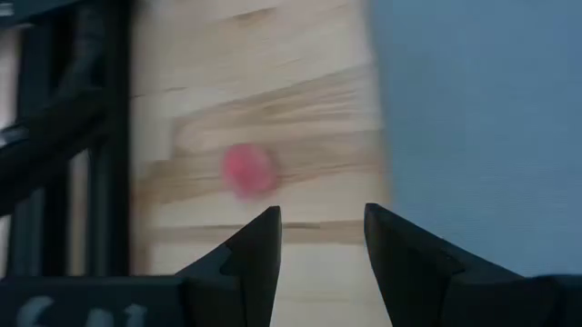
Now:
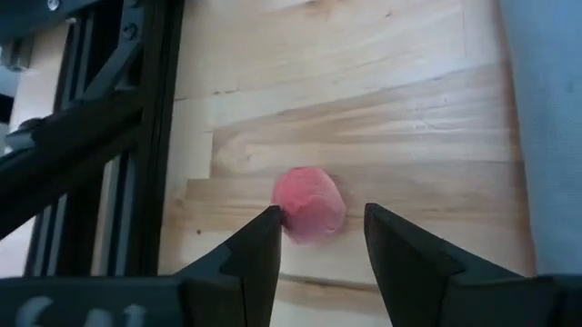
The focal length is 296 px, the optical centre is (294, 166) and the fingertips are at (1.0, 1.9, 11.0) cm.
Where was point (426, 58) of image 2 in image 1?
[329, 58]
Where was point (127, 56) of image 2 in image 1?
[90, 62]
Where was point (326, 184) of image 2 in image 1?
[258, 155]
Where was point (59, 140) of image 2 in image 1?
[43, 135]
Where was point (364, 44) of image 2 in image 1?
[283, 49]
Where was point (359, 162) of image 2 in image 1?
[283, 138]
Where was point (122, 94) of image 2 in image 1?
[89, 93]
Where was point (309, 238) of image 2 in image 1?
[250, 196]
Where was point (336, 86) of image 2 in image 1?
[264, 82]
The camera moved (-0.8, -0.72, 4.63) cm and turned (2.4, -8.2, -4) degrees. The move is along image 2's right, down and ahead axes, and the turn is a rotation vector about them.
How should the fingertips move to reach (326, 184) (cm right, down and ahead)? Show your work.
In image 1: (258, 155)
Lens distortion: small
With the camera's turn undone = (258, 155) rotated by (-2.4, 8.2, 4) degrees = (301, 166)
Disparity in x = 301 - 326 = -25 px
Pixels from centre = 301 - 294 = 7 px
Depth = (focal length * move right - pixels from centre * move ahead) / disparity = (296 * (-0.8) - 7 * 4.63) / (-25) = (-236.8 - 32.41) / (-25) = -269.21 / (-25) = 10.8 cm
Right of the camera = (x - centre x) * depth / focal length = (326 - 294) * 10.8 / 296 = 1.2 cm
Down from the camera = (y - centre y) * depth / focal length = (184 - 166) * 10.8 / 296 = 0.7 cm
From the fingertips = (right, down, depth) - fingertips = (1.2, 0.7, 10.8) - (1.0, 1.9, 11.0) = (0.2, -1.2, -0.2) cm
Between the fingers? maybe
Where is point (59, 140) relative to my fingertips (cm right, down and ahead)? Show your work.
In image 1: (43, 135)
Lens distortion: small
With the camera's turn undone = (43, 135) rotated by (-2.4, 8.2, 4) degrees = (111, 136)
Disparity in x = 111 - 59 = 52 px
Pixels from centre = 111 - 294 = -183 px
Depth = (focal length * move right - pixels from centre * move ahead) / disparity = (296 * (-0.8) - (-183) * 4.63) / 52 = (-236.8 - (-847.29)) / 52 = 610.49 / 52 = 11.7 cm
Right of the camera = (x - centre x) * depth / focal length = (59 - 294) * 11.7 / 296 = -9.3 cm
Down from the camera = (y - centre y) * depth / focal length = (140 - 166) * 11.7 / 296 = -1.0 cm
From the fingertips = (right, down, depth) - fingertips = (-9.3, -1.0, 11.7) - (1.0, 1.9, 11.0) = (-10.3, -2.9, 0.7) cm
Between the fingers? no
